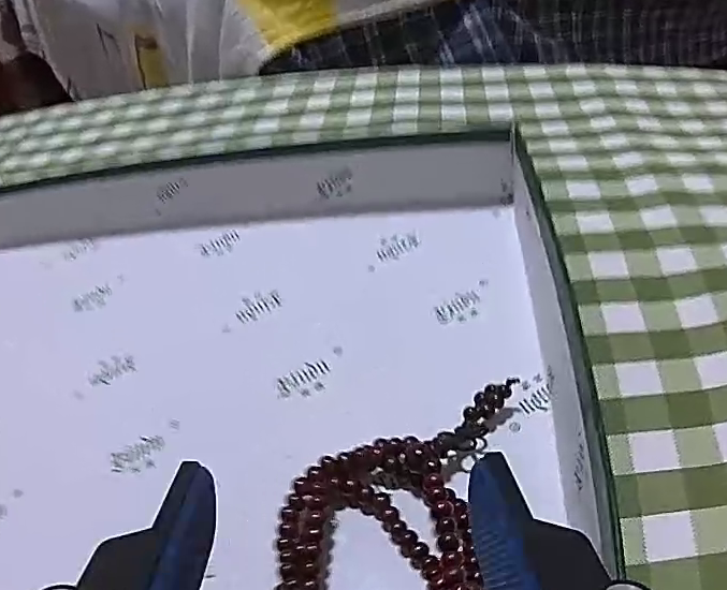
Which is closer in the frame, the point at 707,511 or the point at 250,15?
the point at 707,511

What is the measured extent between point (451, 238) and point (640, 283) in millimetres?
77

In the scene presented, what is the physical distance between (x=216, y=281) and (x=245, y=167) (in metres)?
0.052

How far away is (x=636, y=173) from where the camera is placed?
29.3cm

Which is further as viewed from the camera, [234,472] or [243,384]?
[243,384]

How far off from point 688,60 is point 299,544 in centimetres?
89.6

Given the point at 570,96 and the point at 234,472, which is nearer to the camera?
the point at 234,472

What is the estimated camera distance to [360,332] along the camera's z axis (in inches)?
8.95

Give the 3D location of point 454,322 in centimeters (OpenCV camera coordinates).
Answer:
(3.1, 0.9, 22.5)

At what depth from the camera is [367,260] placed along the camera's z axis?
0.257m

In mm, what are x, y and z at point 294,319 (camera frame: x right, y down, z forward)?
(-25, 9, 237)

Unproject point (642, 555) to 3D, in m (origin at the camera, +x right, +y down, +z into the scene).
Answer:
(0.074, 0.068, 0.154)

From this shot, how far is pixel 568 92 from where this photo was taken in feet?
1.286

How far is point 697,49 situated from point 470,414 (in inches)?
33.65

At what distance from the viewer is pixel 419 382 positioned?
207mm

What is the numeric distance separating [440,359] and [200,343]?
86mm

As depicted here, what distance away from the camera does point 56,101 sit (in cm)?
186.0

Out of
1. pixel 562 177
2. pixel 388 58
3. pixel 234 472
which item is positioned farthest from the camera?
pixel 388 58

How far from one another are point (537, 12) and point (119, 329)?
0.543 metres

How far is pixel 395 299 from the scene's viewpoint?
0.777 feet

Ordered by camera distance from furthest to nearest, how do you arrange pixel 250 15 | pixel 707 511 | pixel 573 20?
1. pixel 573 20
2. pixel 250 15
3. pixel 707 511

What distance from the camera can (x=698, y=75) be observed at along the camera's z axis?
403 millimetres

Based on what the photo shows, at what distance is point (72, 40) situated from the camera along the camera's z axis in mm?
1044
